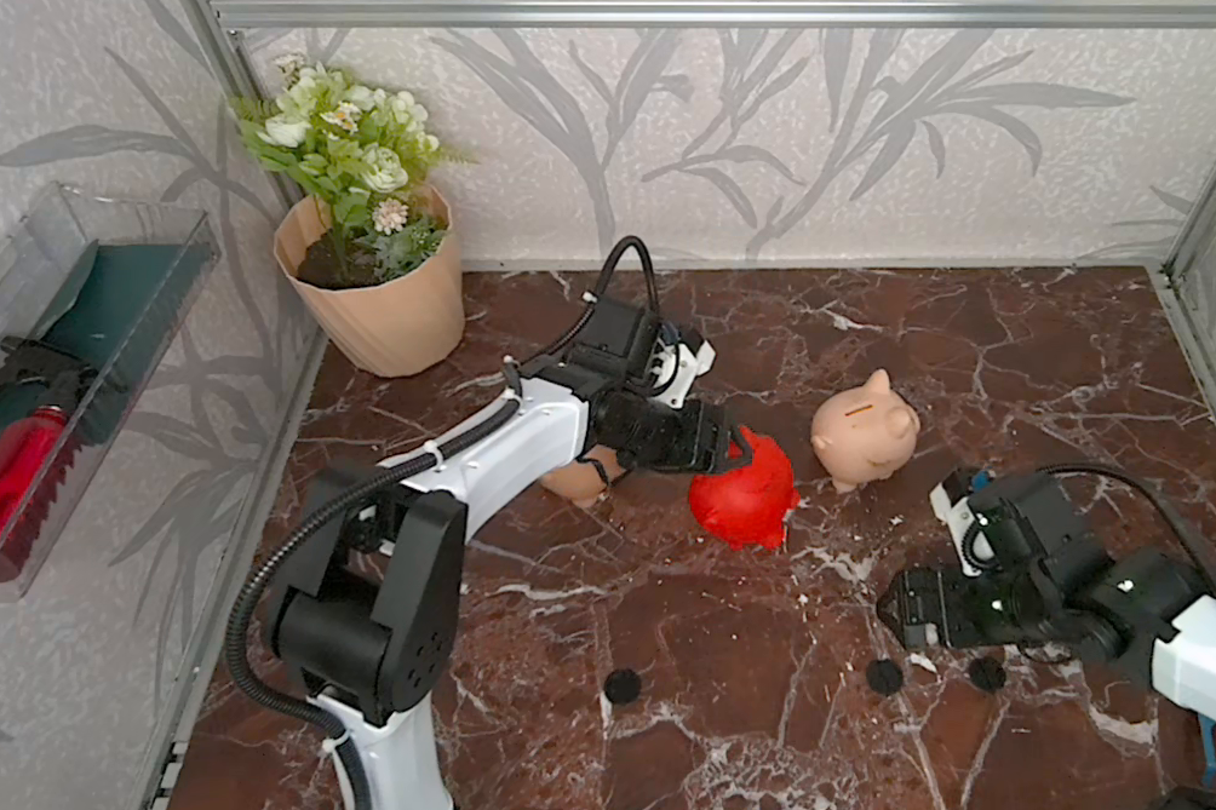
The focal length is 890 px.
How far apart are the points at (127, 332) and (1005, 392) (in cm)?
91.5
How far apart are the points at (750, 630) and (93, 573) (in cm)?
62.1
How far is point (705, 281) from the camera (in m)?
1.22
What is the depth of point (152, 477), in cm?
90.1
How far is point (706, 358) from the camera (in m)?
0.90
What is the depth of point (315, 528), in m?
0.47
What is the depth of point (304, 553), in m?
0.51
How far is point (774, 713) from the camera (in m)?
0.86
